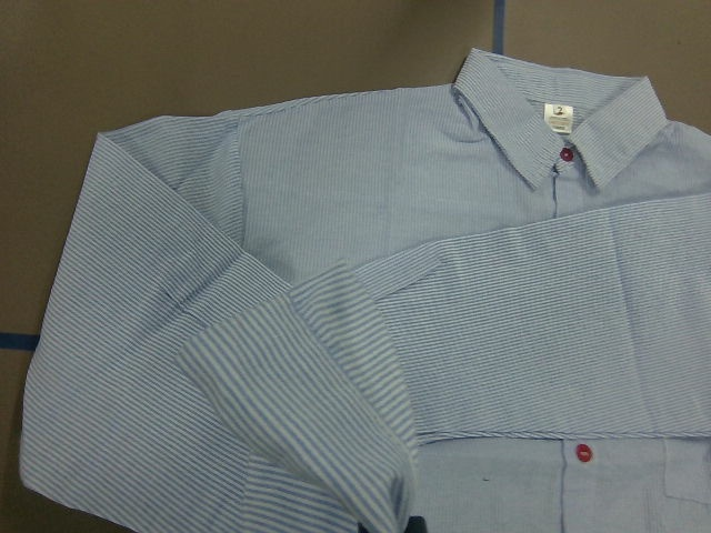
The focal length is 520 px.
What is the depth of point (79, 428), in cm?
31.4
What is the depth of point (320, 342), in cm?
19.2
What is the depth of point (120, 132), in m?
0.36
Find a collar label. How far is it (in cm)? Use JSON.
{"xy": [557, 116], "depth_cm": 43.8}
